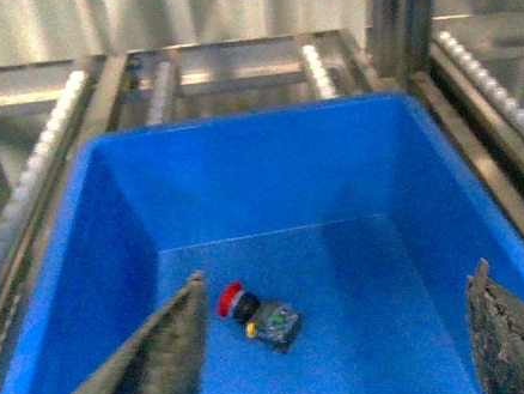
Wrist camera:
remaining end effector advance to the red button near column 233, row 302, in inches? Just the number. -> 10.8
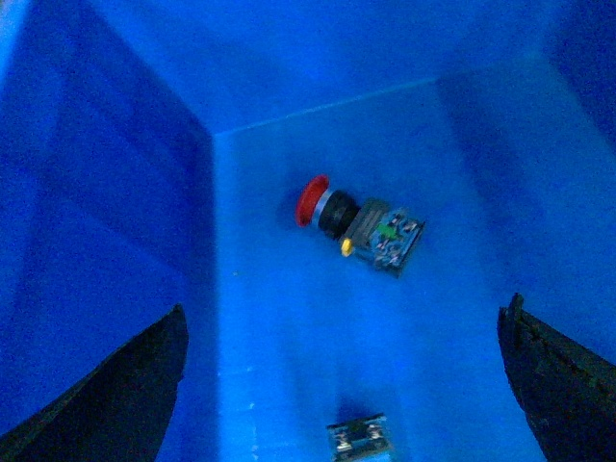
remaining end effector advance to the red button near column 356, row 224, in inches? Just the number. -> 5.9
